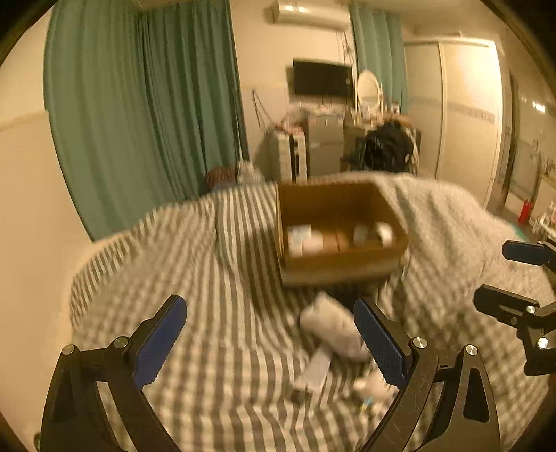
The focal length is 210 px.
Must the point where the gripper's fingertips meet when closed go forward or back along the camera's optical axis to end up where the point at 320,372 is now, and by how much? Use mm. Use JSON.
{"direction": "forward", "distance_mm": 80}

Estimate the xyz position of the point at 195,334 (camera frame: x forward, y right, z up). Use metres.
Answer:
(0.234, -0.092, -0.118)

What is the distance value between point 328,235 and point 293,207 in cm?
9.9

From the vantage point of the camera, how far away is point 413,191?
1.711 feet

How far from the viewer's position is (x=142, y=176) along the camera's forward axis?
53.11 inches

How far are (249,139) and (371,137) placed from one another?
129.2 cm

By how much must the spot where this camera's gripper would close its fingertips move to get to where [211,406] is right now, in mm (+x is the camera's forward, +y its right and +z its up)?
(22, -55, -127)

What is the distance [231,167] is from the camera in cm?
229.4

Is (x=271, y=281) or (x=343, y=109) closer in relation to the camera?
(x=271, y=281)

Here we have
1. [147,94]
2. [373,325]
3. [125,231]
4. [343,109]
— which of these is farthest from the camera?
[343,109]

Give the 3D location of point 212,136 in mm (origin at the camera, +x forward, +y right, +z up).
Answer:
(2094, -618, 1100)

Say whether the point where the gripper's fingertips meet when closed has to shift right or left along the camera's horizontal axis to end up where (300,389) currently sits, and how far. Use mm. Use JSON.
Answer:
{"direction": "right", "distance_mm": 33}

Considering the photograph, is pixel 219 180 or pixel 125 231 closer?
pixel 125 231

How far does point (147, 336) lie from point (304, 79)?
2.470m

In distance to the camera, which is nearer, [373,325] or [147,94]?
[373,325]

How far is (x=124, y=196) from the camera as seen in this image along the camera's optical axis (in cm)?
105.3

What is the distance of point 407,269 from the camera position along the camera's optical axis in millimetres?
341

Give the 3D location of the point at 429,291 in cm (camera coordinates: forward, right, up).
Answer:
(26.7, 25.8, -8.6)

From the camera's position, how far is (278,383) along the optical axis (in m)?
0.198

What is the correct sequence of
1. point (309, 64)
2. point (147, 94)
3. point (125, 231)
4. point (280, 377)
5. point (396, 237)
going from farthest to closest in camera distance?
point (309, 64) → point (147, 94) → point (125, 231) → point (396, 237) → point (280, 377)

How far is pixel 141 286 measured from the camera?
26.0 cm

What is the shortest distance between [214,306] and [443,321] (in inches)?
13.11

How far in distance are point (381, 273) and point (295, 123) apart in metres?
2.023

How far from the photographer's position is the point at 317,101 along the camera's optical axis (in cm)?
198.1

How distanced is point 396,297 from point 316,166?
1892 mm

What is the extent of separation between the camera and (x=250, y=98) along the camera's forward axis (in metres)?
1.867

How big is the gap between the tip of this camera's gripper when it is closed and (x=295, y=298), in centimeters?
24.3
